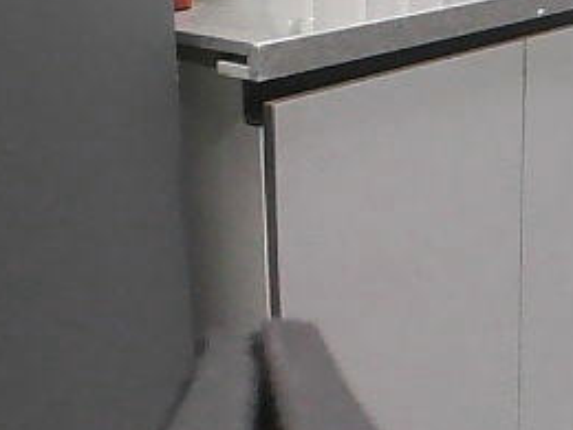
**Question:** How far does the spot at pixel (314, 166) lie from the point of view of this shot, in feet?
**Answer:** 3.8 ft

**Question:** What's the range from the camera to the spot at pixel (527, 283), in feet?
**Answer:** 5.0 ft

**Question:** How far back from the lens is the spot at pixel (364, 137), in feet?
**Answer:** 4.0 ft

**Question:** Depth estimate for the spot at pixel (305, 215), please. Use feet.
**Answer:** 3.8 ft

**Question:** What's the z-distance of the spot at pixel (552, 309) from the camera, in feet?
**Answer:** 5.2 ft

**Question:** is the spot at pixel (327, 252) further away than 6 ft from cam
Return a boolean.
**Answer:** False

**Question:** So how far away from us is the spot at pixel (377, 73) in this picture, in feet?
**Answer:** 4.0 ft

